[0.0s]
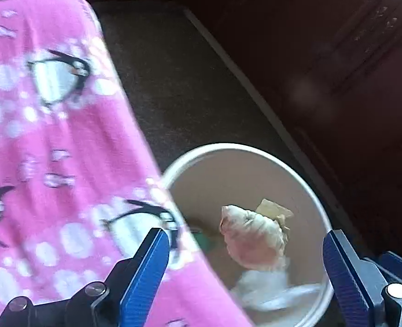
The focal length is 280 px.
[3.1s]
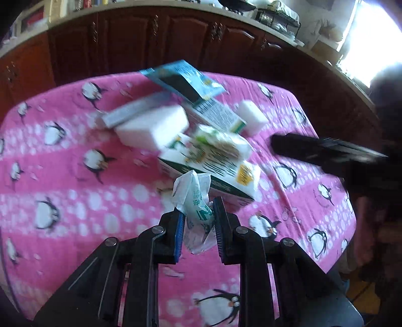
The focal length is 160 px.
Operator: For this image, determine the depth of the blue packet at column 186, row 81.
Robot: 18.8 centimeters
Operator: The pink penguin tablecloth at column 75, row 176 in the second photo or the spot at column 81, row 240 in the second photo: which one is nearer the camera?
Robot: the spot at column 81, row 240 in the second photo
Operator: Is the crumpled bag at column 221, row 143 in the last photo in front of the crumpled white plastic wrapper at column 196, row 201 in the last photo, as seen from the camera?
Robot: no
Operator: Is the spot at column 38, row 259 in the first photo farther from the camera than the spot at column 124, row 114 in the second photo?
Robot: no
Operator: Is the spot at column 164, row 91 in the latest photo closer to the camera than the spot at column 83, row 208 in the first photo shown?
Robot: no
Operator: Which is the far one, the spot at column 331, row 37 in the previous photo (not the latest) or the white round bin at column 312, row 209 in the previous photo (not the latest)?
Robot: the spot at column 331, row 37 in the previous photo (not the latest)
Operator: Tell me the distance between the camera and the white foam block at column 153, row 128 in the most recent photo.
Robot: 15.3 centimeters
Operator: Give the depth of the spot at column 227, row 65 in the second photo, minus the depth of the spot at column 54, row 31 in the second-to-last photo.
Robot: 84.9 centimeters
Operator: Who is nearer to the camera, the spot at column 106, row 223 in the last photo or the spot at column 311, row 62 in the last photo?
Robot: the spot at column 106, row 223 in the last photo
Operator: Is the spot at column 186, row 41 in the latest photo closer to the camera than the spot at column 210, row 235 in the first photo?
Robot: no
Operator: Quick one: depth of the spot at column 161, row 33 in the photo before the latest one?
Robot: 121.5 centimeters
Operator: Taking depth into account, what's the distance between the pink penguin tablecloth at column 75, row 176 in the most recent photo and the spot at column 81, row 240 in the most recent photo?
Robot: 8.8 centimeters
